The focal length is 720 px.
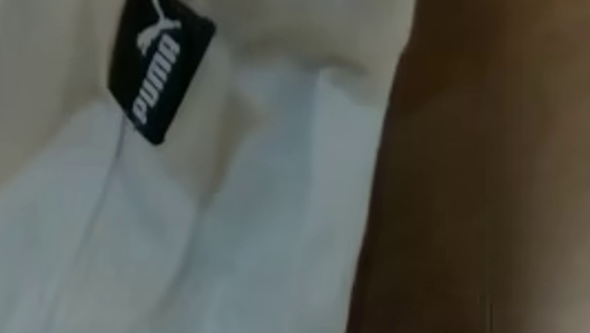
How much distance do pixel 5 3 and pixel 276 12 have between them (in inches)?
1.30

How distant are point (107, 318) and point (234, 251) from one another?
0.019 m

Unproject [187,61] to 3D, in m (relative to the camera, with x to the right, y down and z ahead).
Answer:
(-0.012, -0.012, 0.079)

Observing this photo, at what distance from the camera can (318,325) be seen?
0.092m

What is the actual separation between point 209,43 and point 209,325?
0.117 ft

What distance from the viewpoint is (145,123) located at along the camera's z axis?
84mm

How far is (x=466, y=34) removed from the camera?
9.2 centimetres

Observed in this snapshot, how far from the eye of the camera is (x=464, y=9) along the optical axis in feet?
0.299

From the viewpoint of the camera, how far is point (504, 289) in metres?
0.095

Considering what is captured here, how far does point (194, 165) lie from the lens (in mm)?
90

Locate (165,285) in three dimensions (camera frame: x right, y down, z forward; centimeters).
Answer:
(-1.7, 1.5, 9.2)

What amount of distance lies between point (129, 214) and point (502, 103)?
49 mm

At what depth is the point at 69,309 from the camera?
0.304ft

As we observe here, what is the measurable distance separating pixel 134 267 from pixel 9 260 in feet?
0.055

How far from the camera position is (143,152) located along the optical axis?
8.9 cm

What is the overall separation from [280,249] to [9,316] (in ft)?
0.123

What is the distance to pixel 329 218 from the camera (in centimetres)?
9.0

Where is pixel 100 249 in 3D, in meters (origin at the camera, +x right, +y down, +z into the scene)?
(-0.025, 0.011, 0.091)
